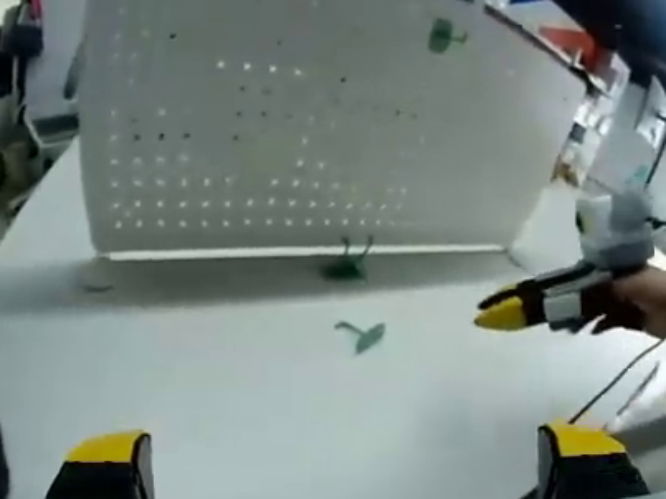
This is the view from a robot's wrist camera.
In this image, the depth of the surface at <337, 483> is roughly 23 cm.
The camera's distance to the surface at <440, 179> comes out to 48 cm.
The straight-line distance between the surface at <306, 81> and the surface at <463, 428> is 38 cm.
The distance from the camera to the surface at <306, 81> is 33 cm.
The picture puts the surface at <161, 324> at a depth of 31 cm.
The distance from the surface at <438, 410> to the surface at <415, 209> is 29 cm.
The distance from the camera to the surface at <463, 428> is 29 cm.
